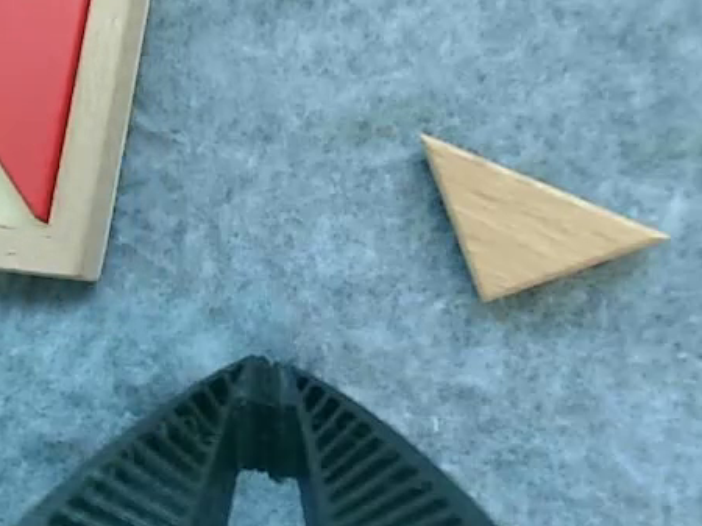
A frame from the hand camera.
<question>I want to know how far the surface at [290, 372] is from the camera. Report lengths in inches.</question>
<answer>4.9 inches</answer>
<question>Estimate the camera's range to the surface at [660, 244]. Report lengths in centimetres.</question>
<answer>13.4 centimetres</answer>
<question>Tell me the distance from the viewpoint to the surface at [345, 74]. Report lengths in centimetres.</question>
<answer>14.6 centimetres</answer>
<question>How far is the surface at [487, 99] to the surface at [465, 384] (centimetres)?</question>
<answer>5.6 centimetres</answer>
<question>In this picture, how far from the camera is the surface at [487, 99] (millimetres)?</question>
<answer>141 millimetres</answer>
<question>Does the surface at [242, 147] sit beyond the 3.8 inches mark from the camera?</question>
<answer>yes</answer>
